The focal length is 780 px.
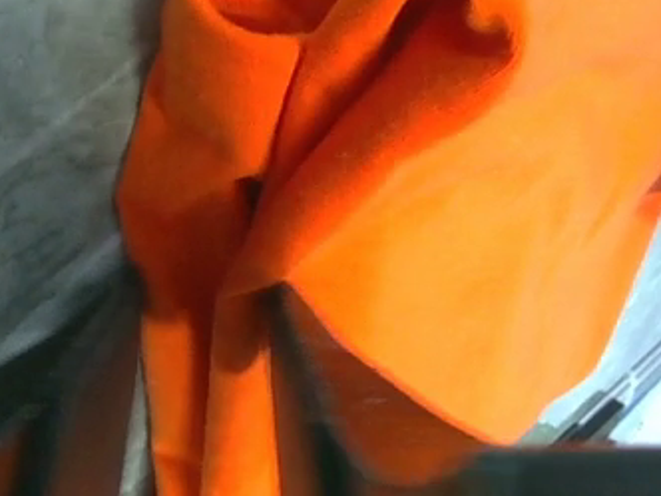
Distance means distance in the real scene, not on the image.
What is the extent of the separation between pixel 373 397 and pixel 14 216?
6.5cm

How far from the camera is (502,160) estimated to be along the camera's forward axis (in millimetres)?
180

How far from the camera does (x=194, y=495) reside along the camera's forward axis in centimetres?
17.9

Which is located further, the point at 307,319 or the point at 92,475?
the point at 307,319

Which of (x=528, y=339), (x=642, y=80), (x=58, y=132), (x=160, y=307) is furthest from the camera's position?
(x=528, y=339)

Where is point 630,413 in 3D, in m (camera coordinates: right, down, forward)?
(0.272, 0.150, 0.762)

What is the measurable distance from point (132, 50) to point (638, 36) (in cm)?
11.9

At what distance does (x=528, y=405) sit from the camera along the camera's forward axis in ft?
0.95

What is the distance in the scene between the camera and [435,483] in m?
0.04

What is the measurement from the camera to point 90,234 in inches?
5.28

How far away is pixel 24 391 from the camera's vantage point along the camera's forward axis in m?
0.09

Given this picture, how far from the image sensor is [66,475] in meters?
0.08

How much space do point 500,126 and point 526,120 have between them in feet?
0.04

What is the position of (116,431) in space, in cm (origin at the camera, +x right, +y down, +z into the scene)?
(-3.2, 2.7, 11.5)

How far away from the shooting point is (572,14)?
14.5 cm

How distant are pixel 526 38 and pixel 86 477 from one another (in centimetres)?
9.3

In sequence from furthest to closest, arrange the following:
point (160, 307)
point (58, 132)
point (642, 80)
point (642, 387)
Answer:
point (642, 387) → point (642, 80) → point (160, 307) → point (58, 132)

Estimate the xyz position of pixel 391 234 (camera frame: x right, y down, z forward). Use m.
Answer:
(0.012, -0.003, 0.163)

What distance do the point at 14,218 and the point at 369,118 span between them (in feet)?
0.20

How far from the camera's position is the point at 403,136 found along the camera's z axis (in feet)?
0.43

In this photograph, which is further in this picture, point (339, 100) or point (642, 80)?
point (642, 80)

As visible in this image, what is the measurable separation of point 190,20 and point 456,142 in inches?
2.33

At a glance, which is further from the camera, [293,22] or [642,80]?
[642,80]
